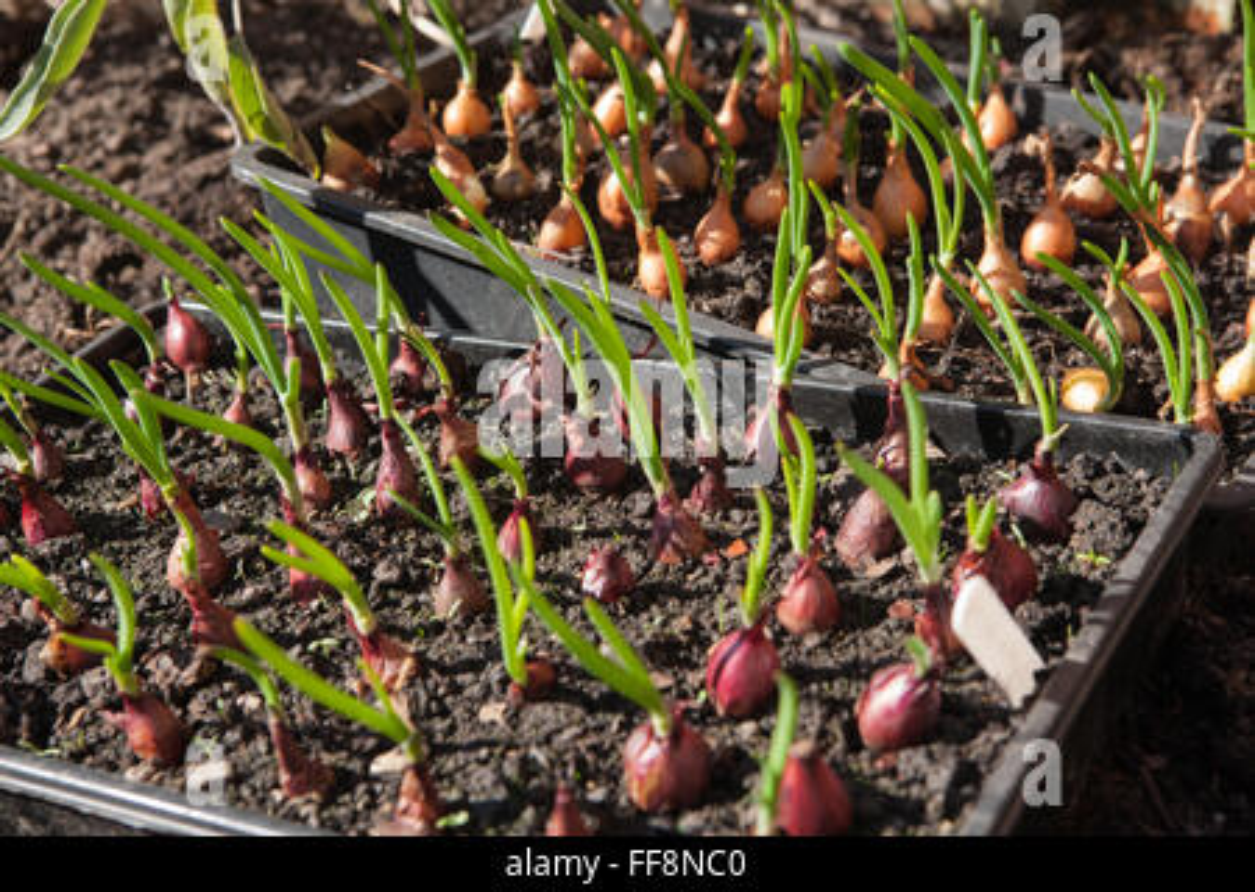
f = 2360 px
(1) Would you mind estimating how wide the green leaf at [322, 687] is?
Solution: 6mm.
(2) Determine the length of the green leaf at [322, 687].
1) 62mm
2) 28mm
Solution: 1
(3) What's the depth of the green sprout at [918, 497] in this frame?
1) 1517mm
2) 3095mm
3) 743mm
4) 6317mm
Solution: 3
